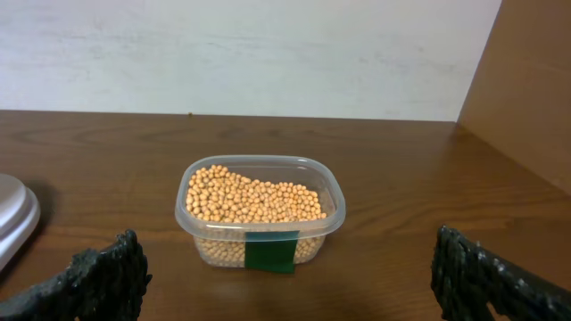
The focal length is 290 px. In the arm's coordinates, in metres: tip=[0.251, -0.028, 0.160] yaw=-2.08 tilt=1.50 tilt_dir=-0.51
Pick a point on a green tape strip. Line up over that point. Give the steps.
Green tape strip: pixel (270, 254)
Spot straight below the gripper: below the picture
Error right in the picture ≈ -0.003 m
Error up in the picture ≈ 0.127 m
Picture right, in the arm's axes = (cos(yaw), sin(yaw)) = (cos(-2.08), sin(-2.08)) = (-0.487, -0.873)
Picture up, in the arm's axes = (-sin(yaw), cos(yaw)) = (0.873, -0.487)
Move = error right × picture right + error up × picture up = -0.003 × (-0.487, -0.873) + 0.127 × (0.873, -0.487) = (0.112, -0.059) m
New position = tip + move = (0.251, -0.028) + (0.112, -0.059) = (0.363, -0.087) m
Distance to move = √(0.112² + (-0.059)²) = 0.127 m
Already lined up (within 0.02 m)? 0.127 ≥ 0.02, so no
